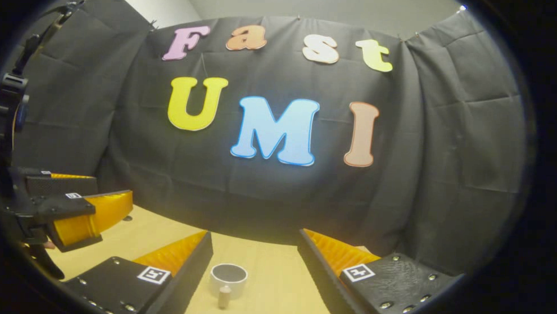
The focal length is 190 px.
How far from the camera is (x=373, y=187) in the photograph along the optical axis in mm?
705

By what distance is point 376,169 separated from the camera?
0.70 meters

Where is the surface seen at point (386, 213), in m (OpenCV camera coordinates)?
(0.504, 0.296, 0.693)

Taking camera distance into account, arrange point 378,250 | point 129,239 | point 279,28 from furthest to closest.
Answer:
point 279,28 → point 378,250 → point 129,239

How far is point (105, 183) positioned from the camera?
2.318ft

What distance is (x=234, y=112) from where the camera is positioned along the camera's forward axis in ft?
2.49

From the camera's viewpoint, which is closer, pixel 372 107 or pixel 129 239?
pixel 129 239

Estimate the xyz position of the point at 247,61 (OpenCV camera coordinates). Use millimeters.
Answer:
(-140, -532, 771)

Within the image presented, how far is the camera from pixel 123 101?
730 millimetres

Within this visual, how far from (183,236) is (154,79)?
92.8cm

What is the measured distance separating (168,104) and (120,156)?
0.46 meters

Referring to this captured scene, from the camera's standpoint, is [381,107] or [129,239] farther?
[381,107]

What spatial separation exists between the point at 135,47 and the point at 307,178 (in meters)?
1.34

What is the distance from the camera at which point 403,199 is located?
0.69 metres

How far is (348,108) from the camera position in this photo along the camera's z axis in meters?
0.72

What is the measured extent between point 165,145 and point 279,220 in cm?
65.8

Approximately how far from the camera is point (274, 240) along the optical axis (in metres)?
0.72

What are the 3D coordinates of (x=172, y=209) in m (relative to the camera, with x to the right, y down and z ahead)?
(-0.502, 0.300, 0.734)

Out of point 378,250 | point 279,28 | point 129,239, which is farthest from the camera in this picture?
point 279,28

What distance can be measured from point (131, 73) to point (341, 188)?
54.02 inches

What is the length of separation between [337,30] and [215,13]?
139.8cm

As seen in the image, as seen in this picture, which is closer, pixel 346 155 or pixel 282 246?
pixel 282 246

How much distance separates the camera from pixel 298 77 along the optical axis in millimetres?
748
